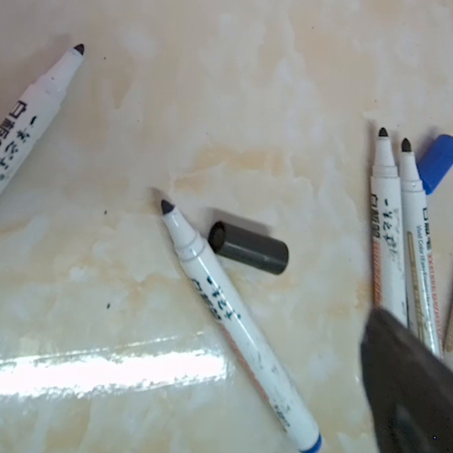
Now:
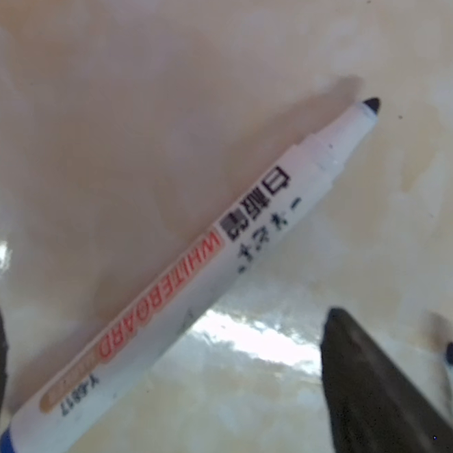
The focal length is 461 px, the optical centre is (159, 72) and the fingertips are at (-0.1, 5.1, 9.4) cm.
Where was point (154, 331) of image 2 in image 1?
out of view
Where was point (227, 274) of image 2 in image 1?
out of view
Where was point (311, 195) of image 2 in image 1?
[45, 114]
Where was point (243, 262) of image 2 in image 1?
[2, 171]
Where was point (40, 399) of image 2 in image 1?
out of view
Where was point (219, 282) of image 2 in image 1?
out of view
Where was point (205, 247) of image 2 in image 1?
out of view
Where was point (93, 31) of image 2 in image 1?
out of view
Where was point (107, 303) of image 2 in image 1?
out of view
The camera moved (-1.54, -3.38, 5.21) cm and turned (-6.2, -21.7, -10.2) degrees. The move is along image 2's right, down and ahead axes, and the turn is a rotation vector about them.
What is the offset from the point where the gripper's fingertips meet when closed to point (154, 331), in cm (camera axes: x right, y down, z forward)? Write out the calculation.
Same point in image 1: out of view, so can't triangulate
Estimated depth ≈ 11.1 cm
Right of the camera ≈ -0.1 cm
Down from the camera ≈ 5.8 cm
From the fingertips = (right, down, depth) − fingertips = (-0.1, 5.8, 11.1) − (-0.1, 5.1, 9.4) = (0.0, 0.7, 1.7) cm
Between the fingers? maybe
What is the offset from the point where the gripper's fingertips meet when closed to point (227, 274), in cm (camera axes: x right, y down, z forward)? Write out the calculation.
Same point in image 1: out of view, so can't triangulate
Estimated depth ≈ 11.2 cm
Right of the camera ≈ 1.7 cm
Down from the camera ≈ 4.6 cm
From the fingertips = (right, down, depth) − fingertips = (1.7, 4.6, 11.2) − (-0.1, 5.1, 9.4) = (1.8, -0.5, 1.8) cm
Between the fingers? no
